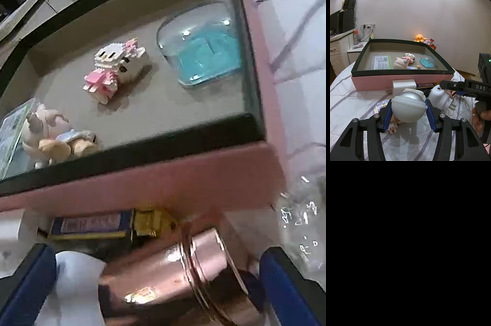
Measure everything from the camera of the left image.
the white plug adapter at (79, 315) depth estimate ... 0.103 m
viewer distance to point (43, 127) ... 0.192 m
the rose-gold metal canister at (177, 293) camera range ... 0.093 m
